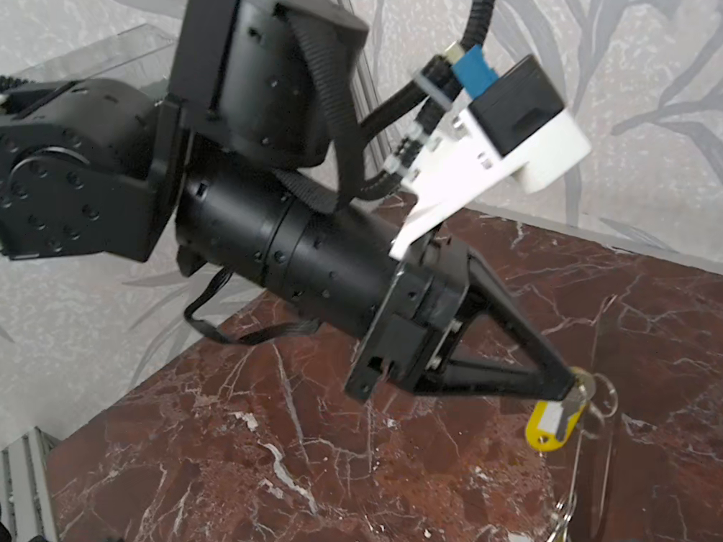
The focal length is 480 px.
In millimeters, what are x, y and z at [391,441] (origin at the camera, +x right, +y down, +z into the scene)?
(31, 170, 511)

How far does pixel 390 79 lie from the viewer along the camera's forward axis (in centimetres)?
85.8

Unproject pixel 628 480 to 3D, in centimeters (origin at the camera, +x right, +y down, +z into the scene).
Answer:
(22.5, 16.6, 40.6)

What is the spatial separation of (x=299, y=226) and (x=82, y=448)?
0.615 meters

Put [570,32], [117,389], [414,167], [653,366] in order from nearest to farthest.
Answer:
1. [414,167]
2. [653,366]
3. [570,32]
4. [117,389]

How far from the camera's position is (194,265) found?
250 millimetres

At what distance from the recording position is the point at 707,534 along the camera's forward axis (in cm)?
35.9

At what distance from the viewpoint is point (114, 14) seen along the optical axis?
2.171ft

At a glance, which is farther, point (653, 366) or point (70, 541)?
point (70, 541)

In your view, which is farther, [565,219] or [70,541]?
[565,219]

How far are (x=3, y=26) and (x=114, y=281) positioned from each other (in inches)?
13.26

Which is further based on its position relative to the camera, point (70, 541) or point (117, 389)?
point (117, 389)

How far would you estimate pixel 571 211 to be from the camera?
0.710m

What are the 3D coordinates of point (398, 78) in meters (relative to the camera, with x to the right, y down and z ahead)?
(0.062, -0.308, 0.842)

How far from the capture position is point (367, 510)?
0.460m

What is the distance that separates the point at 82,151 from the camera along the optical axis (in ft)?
0.644

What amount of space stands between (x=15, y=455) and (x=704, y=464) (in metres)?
0.845

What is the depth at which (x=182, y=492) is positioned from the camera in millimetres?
548

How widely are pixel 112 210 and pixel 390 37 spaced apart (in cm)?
70.5

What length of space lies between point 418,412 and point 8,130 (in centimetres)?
44.0

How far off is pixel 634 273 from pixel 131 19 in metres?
0.729

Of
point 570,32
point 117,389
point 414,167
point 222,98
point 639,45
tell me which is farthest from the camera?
point 117,389

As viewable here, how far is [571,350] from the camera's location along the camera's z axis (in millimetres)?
527
